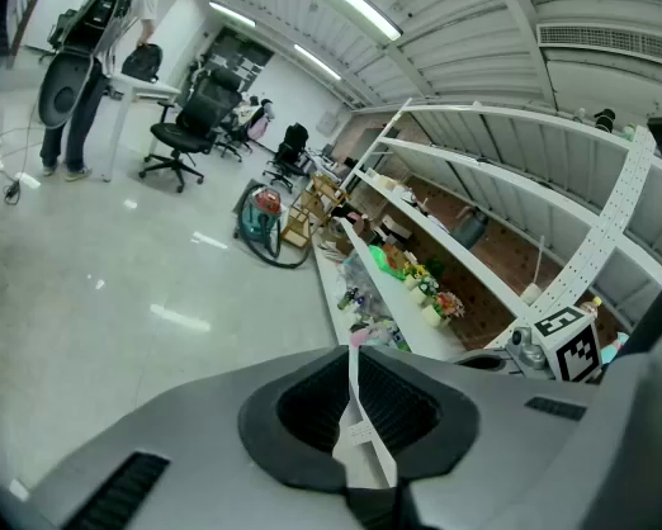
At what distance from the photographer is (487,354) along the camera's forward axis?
0.622ft

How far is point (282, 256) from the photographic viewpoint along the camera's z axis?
183.3 cm

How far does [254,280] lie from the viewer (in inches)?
54.84

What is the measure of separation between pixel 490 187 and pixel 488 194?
0.470ft

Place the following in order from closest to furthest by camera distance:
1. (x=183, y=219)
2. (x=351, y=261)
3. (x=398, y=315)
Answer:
(x=398, y=315) → (x=183, y=219) → (x=351, y=261)

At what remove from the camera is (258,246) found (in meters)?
1.721

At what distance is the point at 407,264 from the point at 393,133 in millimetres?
1573

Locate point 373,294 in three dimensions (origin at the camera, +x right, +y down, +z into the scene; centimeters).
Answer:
(39.1, 28.1, 175.1)

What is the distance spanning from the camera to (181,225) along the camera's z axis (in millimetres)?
1300

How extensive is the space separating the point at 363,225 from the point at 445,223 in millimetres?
798

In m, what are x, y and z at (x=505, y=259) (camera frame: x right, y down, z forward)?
(1.216, -0.021, 1.038)

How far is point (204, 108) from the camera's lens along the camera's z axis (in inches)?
55.60

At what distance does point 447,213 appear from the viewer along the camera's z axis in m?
1.573

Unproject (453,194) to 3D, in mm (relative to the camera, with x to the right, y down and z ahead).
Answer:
(1167, -673, 1554)

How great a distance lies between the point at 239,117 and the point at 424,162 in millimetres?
2933

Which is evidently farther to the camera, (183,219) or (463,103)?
(463,103)

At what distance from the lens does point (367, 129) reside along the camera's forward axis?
2659 millimetres

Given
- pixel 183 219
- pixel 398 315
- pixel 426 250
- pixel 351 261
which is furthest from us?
pixel 351 261

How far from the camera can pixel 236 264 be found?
1.401m

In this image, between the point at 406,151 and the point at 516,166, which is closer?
the point at 516,166

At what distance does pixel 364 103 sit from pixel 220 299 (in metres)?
5.662

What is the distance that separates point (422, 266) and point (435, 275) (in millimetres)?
114

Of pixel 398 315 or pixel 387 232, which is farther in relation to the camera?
pixel 387 232
